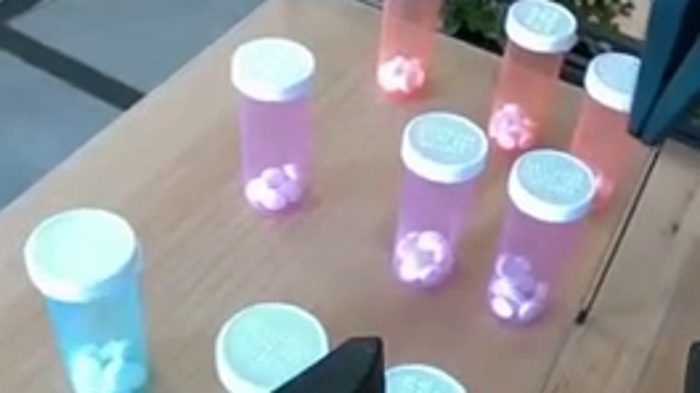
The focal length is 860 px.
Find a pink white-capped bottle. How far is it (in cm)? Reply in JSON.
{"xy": [446, 147], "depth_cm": 27.3}
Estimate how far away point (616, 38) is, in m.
0.49
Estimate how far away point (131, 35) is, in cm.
192.6
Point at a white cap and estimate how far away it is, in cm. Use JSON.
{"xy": [80, 248], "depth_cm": 22.2}
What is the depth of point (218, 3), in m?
2.06
